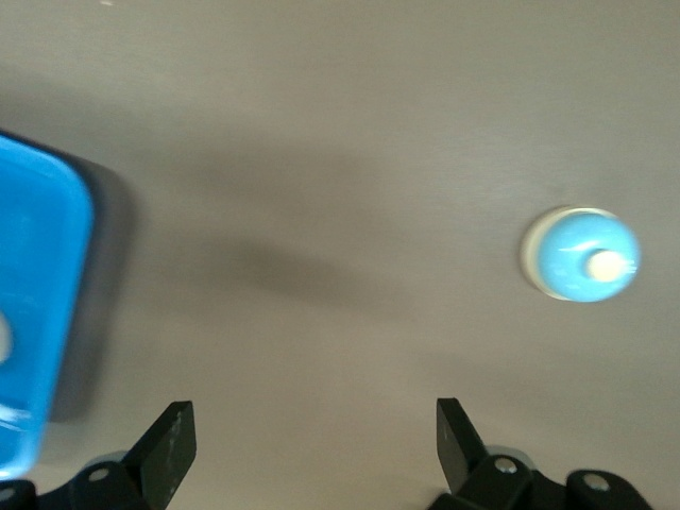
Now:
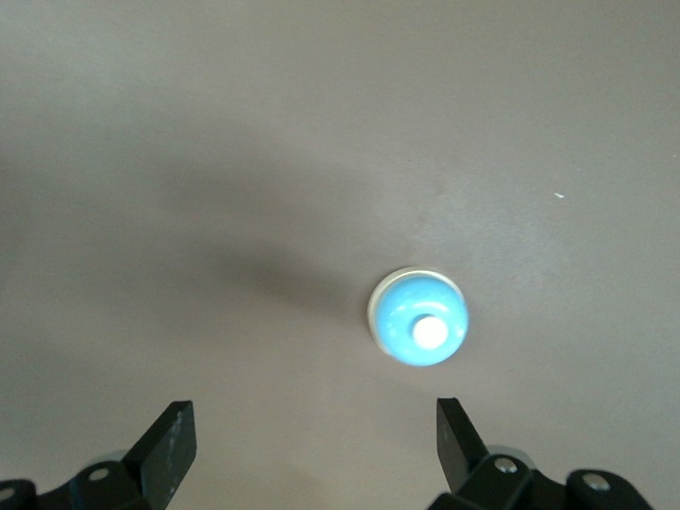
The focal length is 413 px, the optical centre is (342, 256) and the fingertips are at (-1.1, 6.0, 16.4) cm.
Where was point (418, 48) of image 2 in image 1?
out of view
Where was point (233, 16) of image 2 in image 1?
out of view
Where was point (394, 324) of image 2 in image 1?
[562, 264]
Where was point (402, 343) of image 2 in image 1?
[574, 281]
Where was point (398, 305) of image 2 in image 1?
[562, 245]
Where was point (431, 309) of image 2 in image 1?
[601, 243]
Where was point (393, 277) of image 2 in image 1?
[546, 220]
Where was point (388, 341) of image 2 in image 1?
[557, 282]
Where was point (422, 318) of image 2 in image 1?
[595, 253]
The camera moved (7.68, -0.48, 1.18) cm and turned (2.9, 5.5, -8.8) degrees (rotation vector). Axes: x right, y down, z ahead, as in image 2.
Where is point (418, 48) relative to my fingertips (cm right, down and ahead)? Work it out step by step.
Match in image 1: out of view, so can't triangulate
Estimated depth ≈ 26.0 cm
Right of the camera ≈ 4.8 cm
Down from the camera ≈ -13.3 cm
From the fingertips = (right, down, depth) − fingertips = (4.8, -13.3, 26.0) − (-1.1, 6.0, 16.4) = (5.9, -19.3, 9.6) cm
Would closing now pinch that exact spot? no
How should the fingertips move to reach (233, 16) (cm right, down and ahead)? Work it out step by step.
Match in image 1: out of view, so can't triangulate
Estimated depth ≈ 25.7 cm
Right of the camera ≈ -6.9 cm
Down from the camera ≈ -15.2 cm
From the fingertips = (right, down, depth) − fingertips = (-6.9, -15.2, 25.7) − (-1.1, 6.0, 16.4) = (-5.8, -21.2, 9.3) cm
Would closing now pinch that exact spot? no
